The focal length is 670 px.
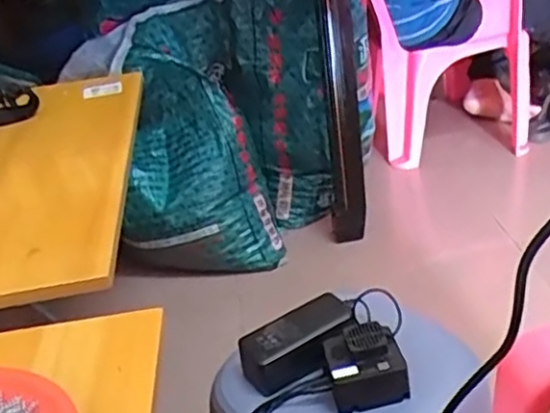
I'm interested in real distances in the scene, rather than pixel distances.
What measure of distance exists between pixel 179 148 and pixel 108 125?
15.03 inches

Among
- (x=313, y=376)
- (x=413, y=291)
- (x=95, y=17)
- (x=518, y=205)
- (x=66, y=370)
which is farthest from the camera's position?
(x=518, y=205)

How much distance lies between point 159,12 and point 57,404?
104.1cm

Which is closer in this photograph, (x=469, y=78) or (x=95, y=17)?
(x=95, y=17)

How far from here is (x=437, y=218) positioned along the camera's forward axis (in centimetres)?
169.6

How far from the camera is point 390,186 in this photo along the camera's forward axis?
173.2 centimetres

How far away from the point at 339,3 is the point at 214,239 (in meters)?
0.54

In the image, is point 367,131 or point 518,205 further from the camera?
point 518,205

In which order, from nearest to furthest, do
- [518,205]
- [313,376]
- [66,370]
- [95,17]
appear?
[66,370], [313,376], [95,17], [518,205]

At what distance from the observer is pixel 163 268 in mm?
1412

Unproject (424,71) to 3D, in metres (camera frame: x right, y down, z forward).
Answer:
(0.376, -0.339, 1.652)

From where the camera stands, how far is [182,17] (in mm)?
1401

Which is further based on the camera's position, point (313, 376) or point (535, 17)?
point (535, 17)

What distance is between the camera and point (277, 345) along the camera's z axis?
71.8 cm

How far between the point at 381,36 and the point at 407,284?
0.60 m

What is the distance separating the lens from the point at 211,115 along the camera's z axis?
4.639 feet

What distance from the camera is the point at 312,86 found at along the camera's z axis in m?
1.42

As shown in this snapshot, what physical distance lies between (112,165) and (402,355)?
0.64 meters

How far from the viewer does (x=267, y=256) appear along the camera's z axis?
1462 millimetres

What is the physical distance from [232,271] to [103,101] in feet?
1.77

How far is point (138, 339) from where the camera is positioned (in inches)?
20.83

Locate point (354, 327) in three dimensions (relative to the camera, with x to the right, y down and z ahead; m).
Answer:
(0.086, 0.131, 0.725)

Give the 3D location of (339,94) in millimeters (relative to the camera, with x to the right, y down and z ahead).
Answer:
(129, -222, 1317)
